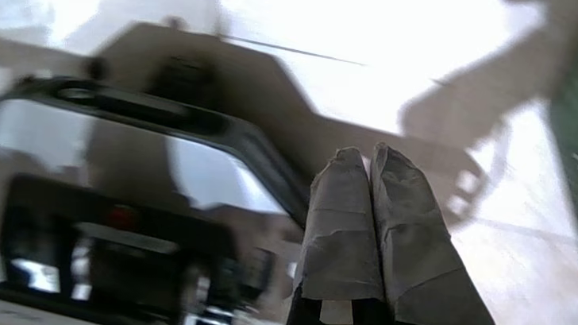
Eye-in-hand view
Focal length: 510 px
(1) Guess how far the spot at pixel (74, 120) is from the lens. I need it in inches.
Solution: 22.4 in
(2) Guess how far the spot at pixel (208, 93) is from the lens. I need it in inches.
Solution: 29.8 in
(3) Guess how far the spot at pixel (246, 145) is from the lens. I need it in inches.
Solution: 22.4 in
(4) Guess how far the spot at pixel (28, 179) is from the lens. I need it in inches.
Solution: 24.3 in
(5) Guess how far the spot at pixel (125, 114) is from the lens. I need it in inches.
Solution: 23.1 in
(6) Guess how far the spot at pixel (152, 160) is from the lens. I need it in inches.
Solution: 22.4 in
